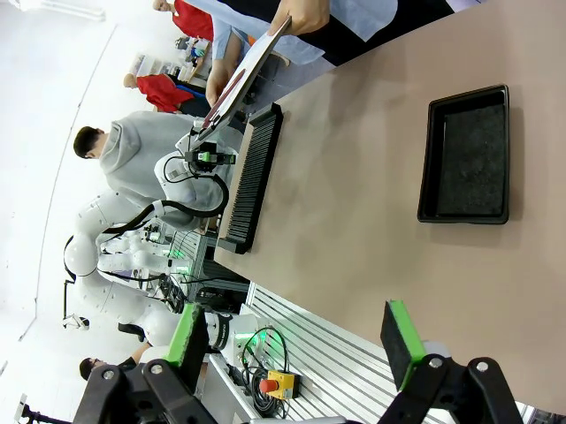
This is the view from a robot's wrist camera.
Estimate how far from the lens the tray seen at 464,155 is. It's 389 mm away.
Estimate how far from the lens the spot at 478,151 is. It's 370 mm away.
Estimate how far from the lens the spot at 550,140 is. It's 281 mm away.
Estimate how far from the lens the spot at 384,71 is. It's 592 mm away.
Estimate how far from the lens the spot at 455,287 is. It's 371 mm away.
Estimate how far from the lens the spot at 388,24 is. It's 600 mm away.
